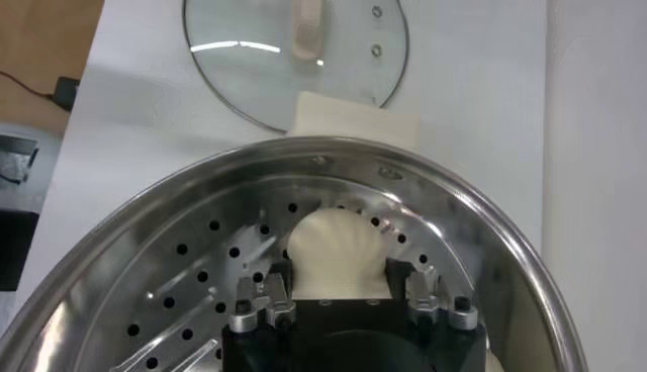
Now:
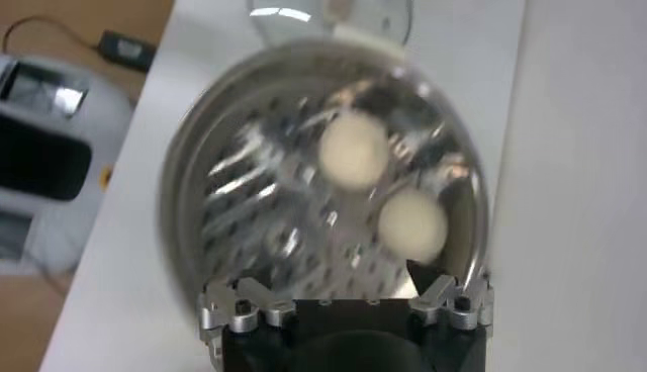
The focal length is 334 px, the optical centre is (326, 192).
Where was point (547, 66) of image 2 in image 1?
[591, 81]
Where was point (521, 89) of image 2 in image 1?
[555, 112]
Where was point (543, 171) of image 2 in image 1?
[607, 227]
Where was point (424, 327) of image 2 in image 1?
on the gripper
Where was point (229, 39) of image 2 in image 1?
[167, 98]
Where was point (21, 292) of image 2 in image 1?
out of view
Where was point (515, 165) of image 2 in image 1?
[561, 214]
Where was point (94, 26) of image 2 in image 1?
[48, 72]
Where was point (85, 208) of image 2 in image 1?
hidden
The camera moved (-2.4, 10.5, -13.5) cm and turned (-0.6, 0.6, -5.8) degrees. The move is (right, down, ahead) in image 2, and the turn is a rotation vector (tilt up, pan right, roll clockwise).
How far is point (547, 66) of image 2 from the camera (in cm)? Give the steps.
In image 1: (591, 81)
Lens distortion: small
Without the rotation = (591, 81) rotated by (0.6, -0.6, 5.8) degrees = (596, 105)
Parallax in x = 596 − 547 = 49 px
Pixels from centre = 596 − 326 = 270 px
Depth = (focal length × move right − pixels from centre × move ahead) / parallax = (334 × (-2.4) − 270 × (-13.5)) / 49 = (-801.6 − (-3645)) / 49 = 2843.4 / 49 = 58.0 cm
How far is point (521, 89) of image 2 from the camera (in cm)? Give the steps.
In image 1: (555, 112)
Lens distortion: small
Without the rotation = (555, 112) rotated by (0.6, -0.6, 5.8) degrees = (557, 132)
Parallax in y = 132 − 89 = 43 px
Pixels from centre = 132 − 192 = -60 px
Depth = (focal length × move down − pixels from centre × move ahead) / parallax = (334 × 10.5 − (-60) × (-13.5)) / 43 = (3507 − 810) / 43 = 2697 / 43 = 62.7 cm
